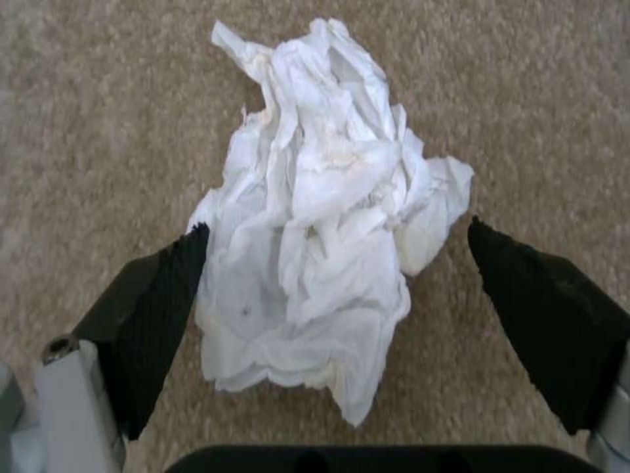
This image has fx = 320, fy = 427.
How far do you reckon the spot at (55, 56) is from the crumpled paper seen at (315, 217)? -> 12.8 cm
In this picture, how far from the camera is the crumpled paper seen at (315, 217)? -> 11.2 cm
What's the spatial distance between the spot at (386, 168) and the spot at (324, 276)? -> 3.6 cm
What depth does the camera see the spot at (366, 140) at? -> 11.7 cm
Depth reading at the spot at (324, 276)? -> 10.6 cm
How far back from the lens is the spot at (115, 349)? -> 6.8 cm
